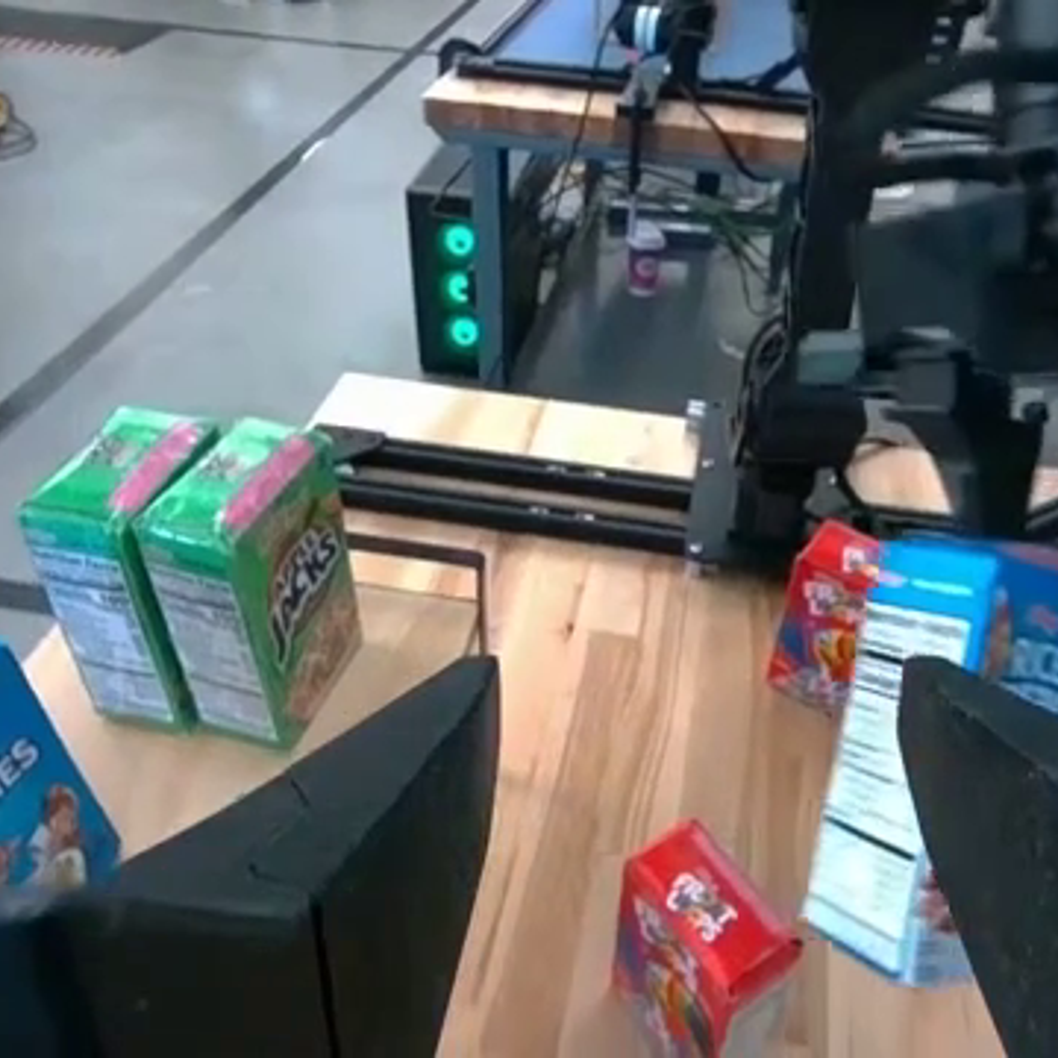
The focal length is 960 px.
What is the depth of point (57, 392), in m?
2.340
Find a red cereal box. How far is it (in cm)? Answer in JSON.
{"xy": [833, 574], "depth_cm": 56.4}
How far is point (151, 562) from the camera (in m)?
0.346
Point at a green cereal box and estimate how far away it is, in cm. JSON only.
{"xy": [245, 527], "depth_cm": 34.2}
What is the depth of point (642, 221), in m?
2.569
